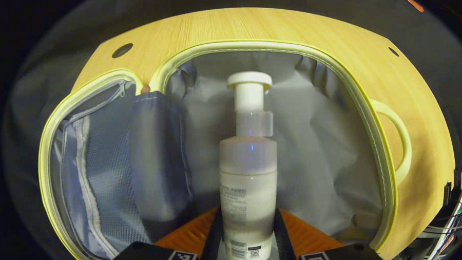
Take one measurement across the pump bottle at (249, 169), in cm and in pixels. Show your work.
Physical size ≈ 4.1 cm
Edges: (219, 169), (277, 169)
Apparent size = 277 − 219 = 58 px
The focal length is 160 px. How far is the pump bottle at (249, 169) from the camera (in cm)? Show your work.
Distance from the camera = focal length × physical size ÷ apparent size = 160 × 4.1 ÷ 58 = 11.3 cm
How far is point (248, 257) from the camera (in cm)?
10.9
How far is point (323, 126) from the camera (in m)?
0.193
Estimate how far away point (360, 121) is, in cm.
15.7
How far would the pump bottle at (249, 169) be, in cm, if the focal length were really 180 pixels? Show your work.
Distance from the camera = focal length × physical size ÷ apparent size = 180 × 4.1 ÷ 58 = 12.7 cm
